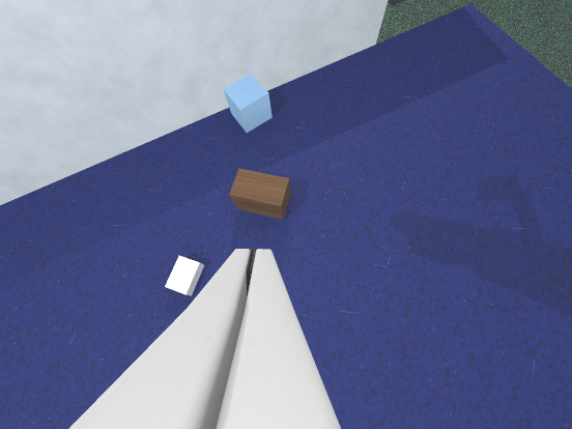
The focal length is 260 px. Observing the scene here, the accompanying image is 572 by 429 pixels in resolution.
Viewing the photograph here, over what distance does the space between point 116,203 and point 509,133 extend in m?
0.647

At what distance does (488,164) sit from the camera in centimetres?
41.5

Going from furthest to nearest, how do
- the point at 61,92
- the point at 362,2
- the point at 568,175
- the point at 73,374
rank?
1. the point at 362,2
2. the point at 61,92
3. the point at 568,175
4. the point at 73,374

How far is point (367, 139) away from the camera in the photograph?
44.3 cm

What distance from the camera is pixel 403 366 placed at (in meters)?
0.319

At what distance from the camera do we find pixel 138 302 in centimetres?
36.1

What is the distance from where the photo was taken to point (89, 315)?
35.7 centimetres

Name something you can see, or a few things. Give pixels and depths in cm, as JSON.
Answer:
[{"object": "block", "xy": [261, 193], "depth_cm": 35.7}]

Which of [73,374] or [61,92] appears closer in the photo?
[73,374]

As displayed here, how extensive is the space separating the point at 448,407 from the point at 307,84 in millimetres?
527

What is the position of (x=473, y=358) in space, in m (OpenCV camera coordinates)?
(0.227, 0.175, 0.319)

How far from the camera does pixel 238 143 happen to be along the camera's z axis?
17.88 inches

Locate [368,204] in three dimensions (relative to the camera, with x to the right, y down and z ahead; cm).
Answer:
(12.3, -1.4, 40.0)

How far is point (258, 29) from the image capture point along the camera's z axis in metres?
0.641

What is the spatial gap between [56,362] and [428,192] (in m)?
0.589

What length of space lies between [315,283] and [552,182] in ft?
1.231

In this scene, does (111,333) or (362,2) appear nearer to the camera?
(111,333)

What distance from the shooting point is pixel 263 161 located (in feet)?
1.438
